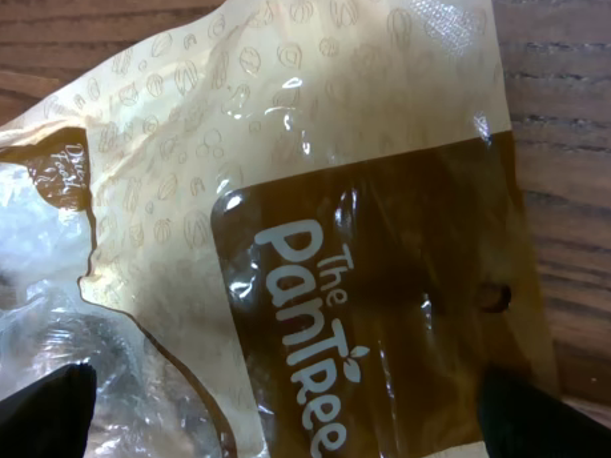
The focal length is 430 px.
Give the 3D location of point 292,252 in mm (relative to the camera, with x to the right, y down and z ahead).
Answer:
(-3, 5, 94)

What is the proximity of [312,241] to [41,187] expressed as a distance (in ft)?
0.277

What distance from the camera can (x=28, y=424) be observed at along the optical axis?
0.070 metres

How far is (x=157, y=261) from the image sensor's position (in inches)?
4.24

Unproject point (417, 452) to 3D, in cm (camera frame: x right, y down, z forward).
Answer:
(2.6, 5.3, 10.2)

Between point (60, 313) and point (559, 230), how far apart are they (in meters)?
0.131

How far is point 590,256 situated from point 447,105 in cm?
4.4

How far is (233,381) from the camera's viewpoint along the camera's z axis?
4.12 inches

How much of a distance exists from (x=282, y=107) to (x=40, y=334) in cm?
9.9

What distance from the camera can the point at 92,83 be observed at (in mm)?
117

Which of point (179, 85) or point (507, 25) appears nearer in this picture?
point (507, 25)

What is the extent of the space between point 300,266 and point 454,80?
0.050 meters

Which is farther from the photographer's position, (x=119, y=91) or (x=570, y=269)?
(x=119, y=91)

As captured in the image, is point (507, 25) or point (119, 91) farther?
point (119, 91)

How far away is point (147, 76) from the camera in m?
0.111

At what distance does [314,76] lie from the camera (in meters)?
0.093

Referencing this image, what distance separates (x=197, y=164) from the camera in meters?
0.103

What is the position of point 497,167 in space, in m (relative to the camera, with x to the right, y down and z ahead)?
(0.040, -0.013, 0.092)

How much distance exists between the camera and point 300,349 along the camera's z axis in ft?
0.320

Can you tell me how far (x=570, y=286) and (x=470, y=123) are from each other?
4.2 centimetres

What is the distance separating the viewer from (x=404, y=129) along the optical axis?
0.091 meters
